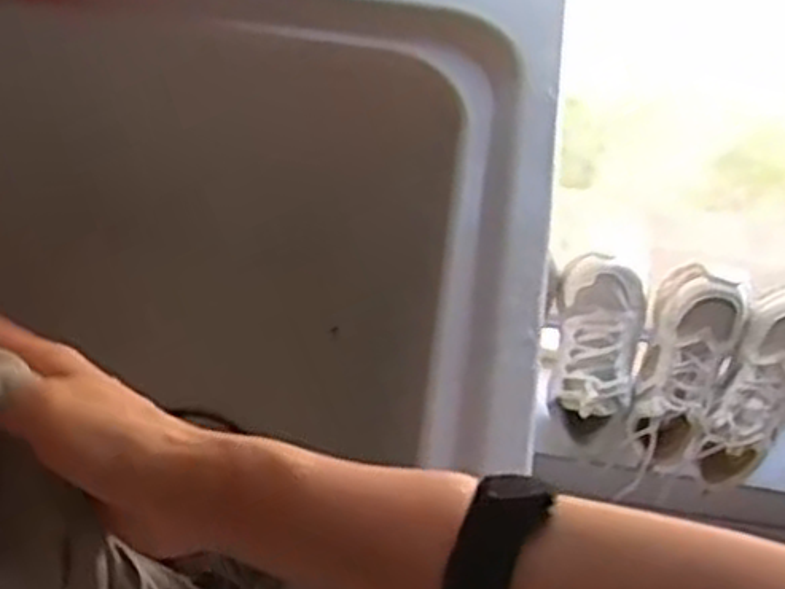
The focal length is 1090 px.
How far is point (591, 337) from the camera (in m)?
1.16
